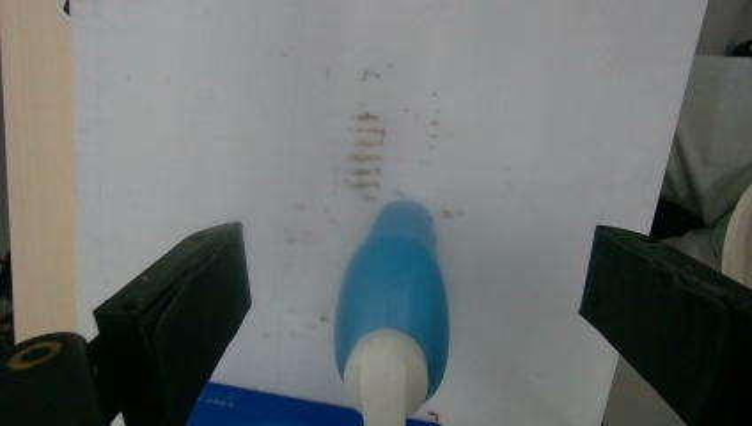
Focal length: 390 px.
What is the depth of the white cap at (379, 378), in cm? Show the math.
True size ≈ 3.1 cm
Opposite edges: (344, 378), (426, 378)
Apparent size = 426 − 344 = 82 px
Distance = focal length × true size ÷ apparent size = 390 × 3.1 ÷ 82 = 14.7 cm
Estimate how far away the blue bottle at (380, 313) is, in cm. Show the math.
True size ≈ 4.9 cm
Opposite edges: (337, 313), (447, 313)
Apparent size = 447 − 337 = 110 px
Distance = focal length × true size ÷ apparent size = 390 × 4.9 ÷ 110 = 17.4 cm
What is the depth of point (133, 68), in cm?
32.9
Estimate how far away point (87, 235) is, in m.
0.359
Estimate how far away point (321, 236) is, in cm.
33.5
